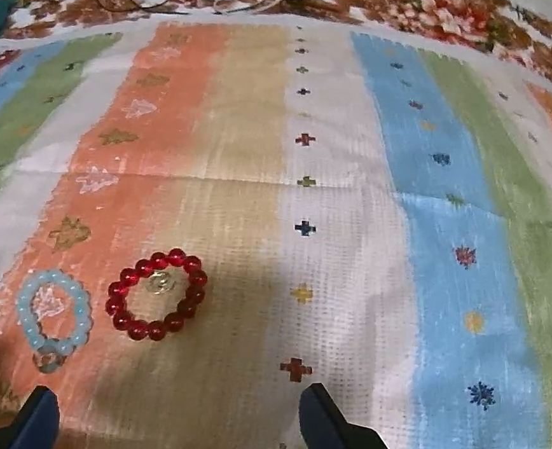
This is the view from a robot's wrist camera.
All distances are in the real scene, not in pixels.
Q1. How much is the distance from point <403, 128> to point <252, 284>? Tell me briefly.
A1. I get 26.5cm.

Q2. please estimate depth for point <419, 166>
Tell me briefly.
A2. 37.1cm.

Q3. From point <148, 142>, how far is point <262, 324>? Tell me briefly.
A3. About 23.0cm apart.

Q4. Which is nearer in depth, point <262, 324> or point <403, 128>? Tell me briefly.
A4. Point <262, 324> is closer to the camera.

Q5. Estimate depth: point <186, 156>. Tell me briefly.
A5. Depth: 36.3cm.

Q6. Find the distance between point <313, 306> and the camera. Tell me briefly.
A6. Roughly 26.1cm from the viewpoint.

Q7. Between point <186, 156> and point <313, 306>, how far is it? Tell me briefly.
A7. Best guess: 19.2cm.

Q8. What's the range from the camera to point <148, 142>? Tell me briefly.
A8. I'd say 37.8cm.

